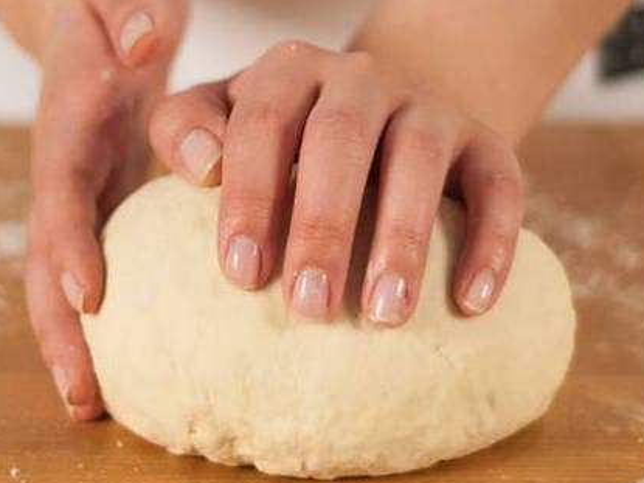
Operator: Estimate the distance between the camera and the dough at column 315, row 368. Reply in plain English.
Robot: About 65.9 centimeters from the camera.
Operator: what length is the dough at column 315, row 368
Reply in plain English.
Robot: I'd put the dough at column 315, row 368 at 15.0 centimeters.
